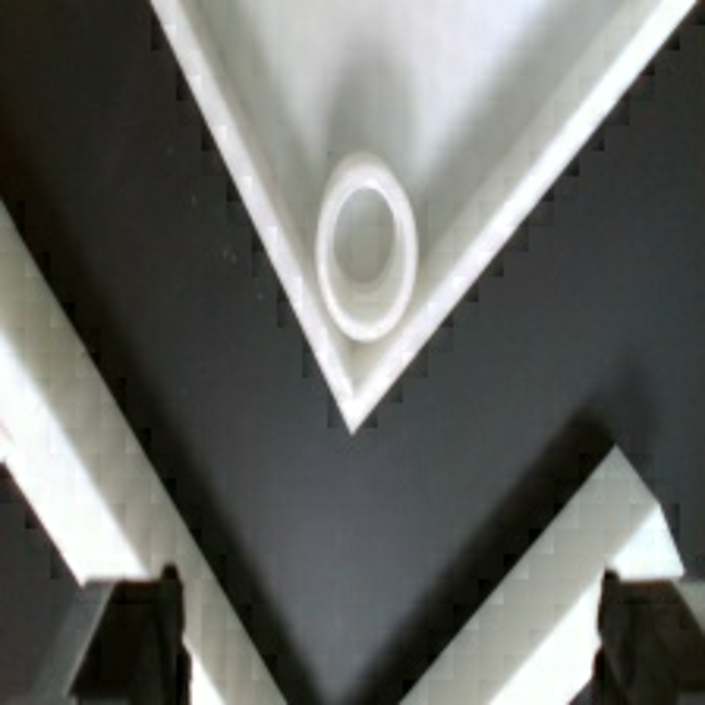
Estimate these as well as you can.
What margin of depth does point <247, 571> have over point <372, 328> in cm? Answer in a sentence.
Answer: Point <247, 571> is 4.6 cm farther back.
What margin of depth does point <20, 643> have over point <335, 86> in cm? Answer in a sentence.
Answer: Point <20, 643> is 3.7 cm farther back.
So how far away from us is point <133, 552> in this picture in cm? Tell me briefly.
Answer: Approximately 17.4 cm.
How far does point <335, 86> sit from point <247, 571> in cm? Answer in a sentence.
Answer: They're about 11.4 cm apart.
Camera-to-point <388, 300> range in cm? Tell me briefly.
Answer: About 16.5 cm from the camera.
